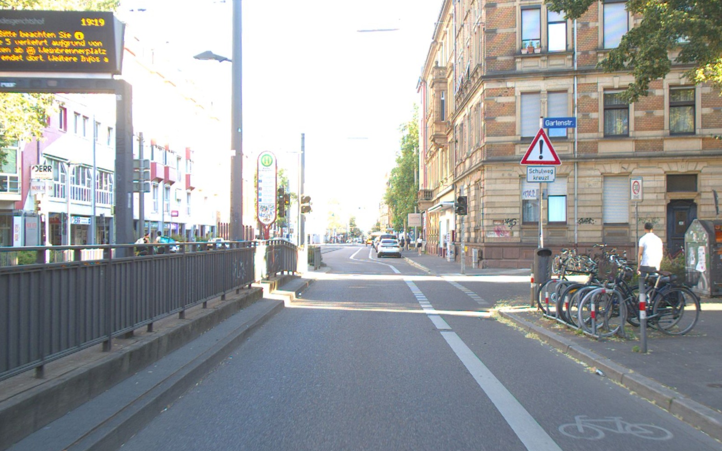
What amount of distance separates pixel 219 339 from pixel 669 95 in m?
27.6

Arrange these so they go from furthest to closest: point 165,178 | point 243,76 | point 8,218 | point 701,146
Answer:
point 165,178, point 8,218, point 701,146, point 243,76

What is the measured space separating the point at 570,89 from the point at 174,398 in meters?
29.4

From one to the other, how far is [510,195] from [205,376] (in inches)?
1072

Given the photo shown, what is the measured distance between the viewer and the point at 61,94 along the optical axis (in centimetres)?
818

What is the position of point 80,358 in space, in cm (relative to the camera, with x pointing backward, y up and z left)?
(-672, -113, 248)

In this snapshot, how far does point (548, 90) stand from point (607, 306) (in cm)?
2382

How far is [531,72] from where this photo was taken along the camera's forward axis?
3363 cm

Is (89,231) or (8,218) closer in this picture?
(8,218)

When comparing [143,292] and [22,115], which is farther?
[22,115]

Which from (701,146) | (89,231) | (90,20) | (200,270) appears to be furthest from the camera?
(89,231)

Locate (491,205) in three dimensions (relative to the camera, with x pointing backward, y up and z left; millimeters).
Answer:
(-34045, 865, -6017)

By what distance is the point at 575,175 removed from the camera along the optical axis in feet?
108

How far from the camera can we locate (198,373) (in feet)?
26.0

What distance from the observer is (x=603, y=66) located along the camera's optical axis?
20.9 meters

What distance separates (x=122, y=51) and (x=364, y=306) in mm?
9736

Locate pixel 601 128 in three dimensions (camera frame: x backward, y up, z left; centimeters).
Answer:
(-3269, 409, -1068)

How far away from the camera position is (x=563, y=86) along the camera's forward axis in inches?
1306

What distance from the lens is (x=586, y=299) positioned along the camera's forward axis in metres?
10.8

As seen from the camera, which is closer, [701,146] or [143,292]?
[143,292]

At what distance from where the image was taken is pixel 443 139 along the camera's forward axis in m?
51.0

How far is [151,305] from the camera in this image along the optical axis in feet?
27.8

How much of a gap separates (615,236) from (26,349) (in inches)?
1202
